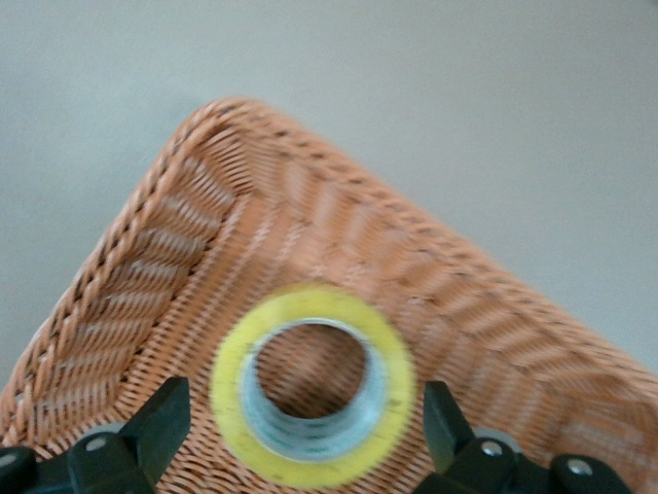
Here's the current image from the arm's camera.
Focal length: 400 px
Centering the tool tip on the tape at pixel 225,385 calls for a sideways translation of 5 centimeters left.
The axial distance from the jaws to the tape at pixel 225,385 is 5 centimeters.
